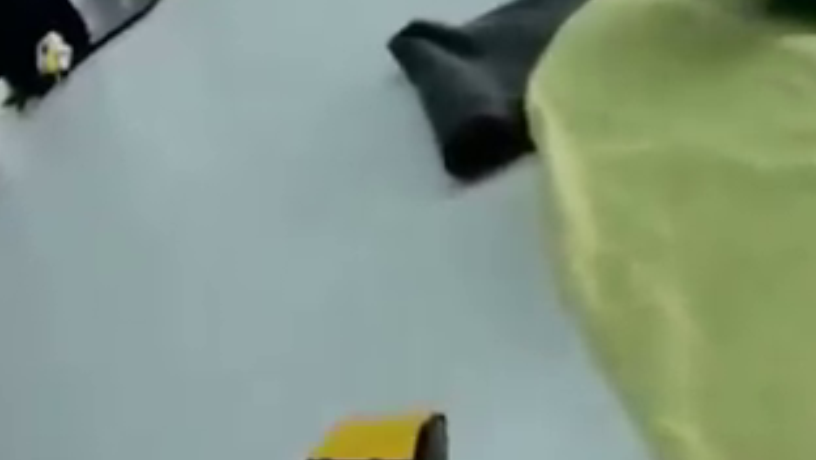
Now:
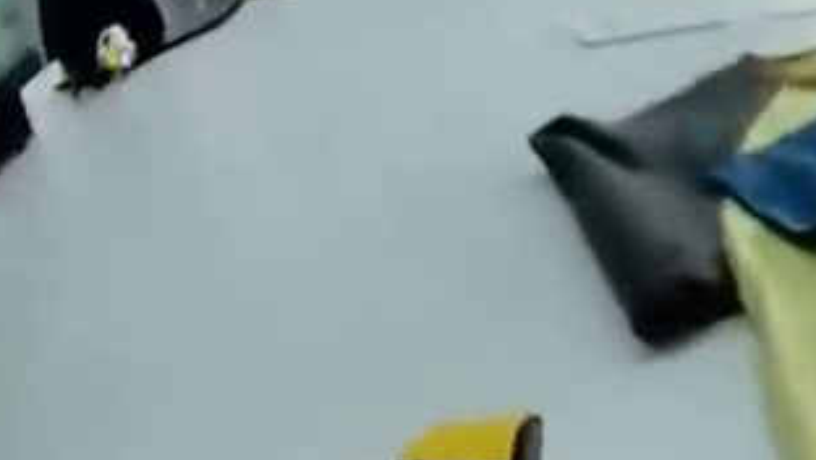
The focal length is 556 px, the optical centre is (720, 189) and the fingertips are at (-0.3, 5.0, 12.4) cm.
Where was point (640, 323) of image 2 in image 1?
[453, 166]
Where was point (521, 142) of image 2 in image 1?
[382, 49]
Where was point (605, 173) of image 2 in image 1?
[443, 62]
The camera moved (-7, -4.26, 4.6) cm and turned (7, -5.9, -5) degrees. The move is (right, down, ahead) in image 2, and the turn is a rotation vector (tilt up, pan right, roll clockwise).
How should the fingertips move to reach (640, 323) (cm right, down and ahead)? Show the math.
Match in image 1: (453, 166)
Lens distortion: too large to triangulate
Estimated depth ≈ 21.3 cm
Right of the camera ≈ -3.2 cm
Down from the camera ≈ 5.3 cm
Offset = (right, down, depth) - fingertips = (-3.2, 5.3, 21.3) - (-0.3, 5.0, 12.4) = (-2.9, 0.3, 8.9) cm
Is that point where the fingertips would close? no
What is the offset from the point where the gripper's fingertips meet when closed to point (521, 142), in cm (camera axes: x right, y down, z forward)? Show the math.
Match in image 1: (382, 49)
Lens distortion: too large to triangulate
Estimated depth ≈ 32.6 cm
Right of the camera ≈ -12.2 cm
Down from the camera ≈ -2.9 cm
Offset = (right, down, depth) - fingertips = (-12.2, -2.9, 32.6) - (-0.3, 5.0, 12.4) = (-11.9, -7.9, 20.2) cm
Is that point where the fingertips would close? no
